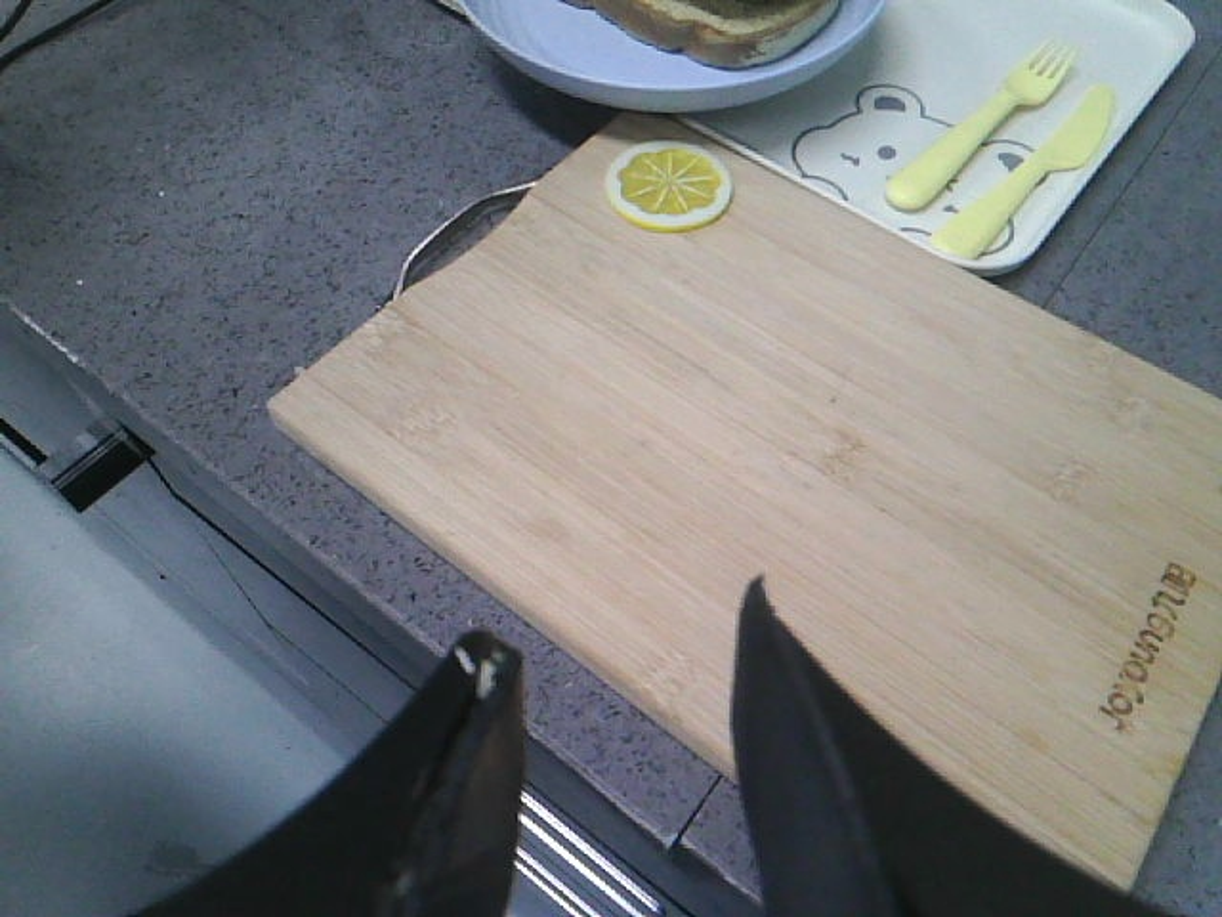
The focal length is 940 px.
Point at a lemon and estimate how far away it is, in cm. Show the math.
Pixel: (669, 186)
Opposite edges: (606, 185), (732, 185)
Size in the image = 732 - 606 = 126 px
Actual size: about 5.8 cm
Depth = focal length * actual size / size in the image = 940 * 5.8 / 126 = 43.3 cm
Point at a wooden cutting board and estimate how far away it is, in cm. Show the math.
Pixel: (625, 421)
Opposite edges: (403, 296), (1206, 705)
Size in the image = sqrt((1206 - 403)^2 + (705 - 296)^2) = 901 px
Actual size: about 32.7 cm
Depth = focal length * actual size / size in the image = 940 * 32.7 / 901 = 34.1 cm
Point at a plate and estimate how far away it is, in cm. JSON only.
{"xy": [558, 42], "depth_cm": 49.0}
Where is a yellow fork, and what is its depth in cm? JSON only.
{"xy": [1033, 81], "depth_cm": 49.8}
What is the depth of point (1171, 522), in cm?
34.4
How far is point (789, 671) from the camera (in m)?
0.10
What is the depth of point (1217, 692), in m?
0.33
